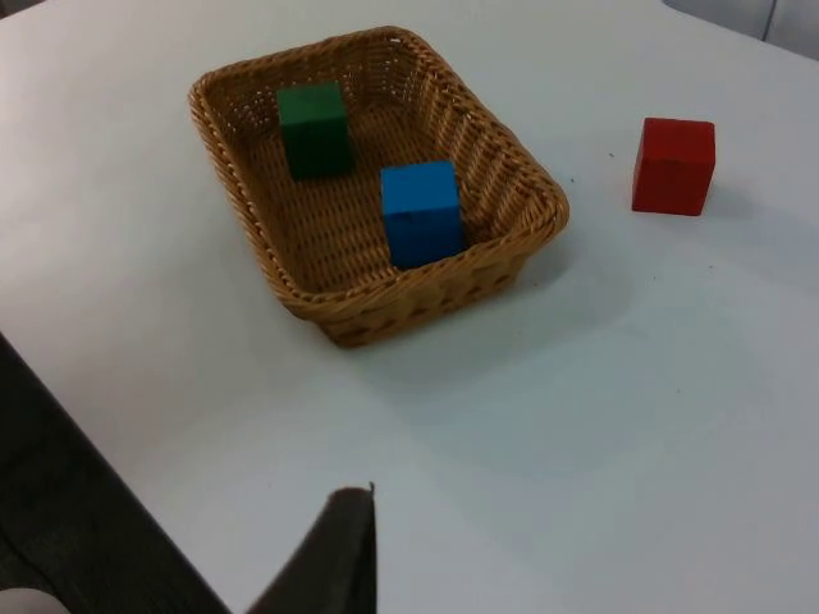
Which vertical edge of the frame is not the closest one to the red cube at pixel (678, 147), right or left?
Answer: left
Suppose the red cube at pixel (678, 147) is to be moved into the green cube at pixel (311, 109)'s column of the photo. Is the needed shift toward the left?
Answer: yes
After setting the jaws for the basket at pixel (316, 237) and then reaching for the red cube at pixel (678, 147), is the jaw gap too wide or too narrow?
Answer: too wide
